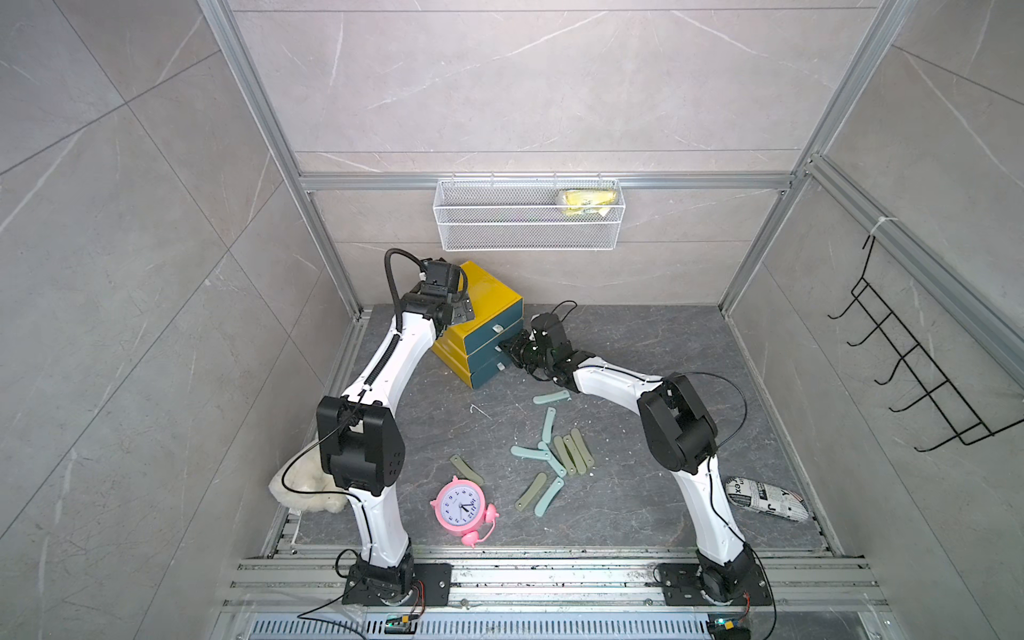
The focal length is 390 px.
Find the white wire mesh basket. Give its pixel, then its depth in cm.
(557, 214), 91.2 cm
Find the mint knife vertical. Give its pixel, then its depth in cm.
(548, 428), 96.2 cm
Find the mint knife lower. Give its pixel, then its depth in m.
(542, 507), 0.844 m
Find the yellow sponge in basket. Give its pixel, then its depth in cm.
(577, 202), 86.5 cm
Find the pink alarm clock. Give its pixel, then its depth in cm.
(461, 506), 82.2 cm
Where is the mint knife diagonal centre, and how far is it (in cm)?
(557, 468), 89.8 cm
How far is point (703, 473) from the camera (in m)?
0.60
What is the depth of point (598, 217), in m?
0.90
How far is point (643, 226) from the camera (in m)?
1.05
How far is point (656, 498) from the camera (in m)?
0.86
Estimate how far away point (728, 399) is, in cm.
102.6
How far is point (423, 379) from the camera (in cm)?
106.5
